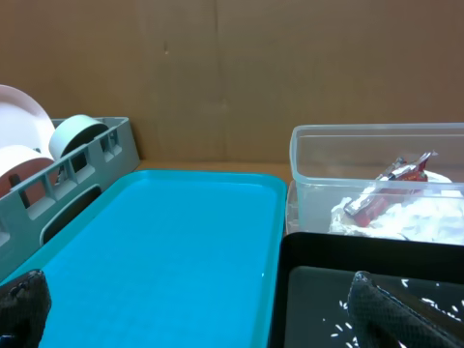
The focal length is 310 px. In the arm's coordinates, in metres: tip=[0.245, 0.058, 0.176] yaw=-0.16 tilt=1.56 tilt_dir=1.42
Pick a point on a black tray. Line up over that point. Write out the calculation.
Black tray: at (454, 274)
Spot straight below the gripper: below the image
Error right in the image ≈ 0.237 m
Error up in the image ≈ 0.166 m
Image right, in the arm's axes = (cos(yaw), sin(yaw)) = (cos(-0.16), sin(-0.16)) = (0.987, -0.159)
Image up, in the arm's axes = (-sin(yaw), cos(yaw)) = (0.159, 0.987)
Move = error right × image right + error up × image up = 0.237 × (0.987, -0.159) + 0.166 × (0.159, 0.987) = (0.260, 0.126) m
Goal = tip + move = (0.245, 0.058) + (0.260, 0.126) = (0.505, 0.184) m
Distance to move = √(0.260² + 0.126²) = 0.289 m
Lined up before the move (within 0.02 m)? 0.289 ≥ 0.02, so no
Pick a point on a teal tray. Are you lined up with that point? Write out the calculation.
Teal tray: at (158, 265)
Spot straight below the gripper: below the image
Error right in the image ≈ -0.069 m
Error up in the image ≈ 0.224 m
Image right, in the arm's axes = (cos(yaw), sin(yaw)) = (cos(-0.16), sin(-0.16)) = (0.987, -0.159)
Image up, in the arm's axes = (-sin(yaw), cos(yaw)) = (0.159, 0.987)
Move = error right × image right + error up × image up = -0.069 × (0.987, -0.159) + 0.224 × (0.159, 0.987) = (-0.032, 0.232) m
Goal = tip + move = (0.245, 0.058) + (-0.032, 0.232) = (0.213, 0.290) m
Distance to move = √((-0.032)² + 0.232²) = 0.234 m
Lined up (within 0.02 m)? 0.234 ≥ 0.02, so no
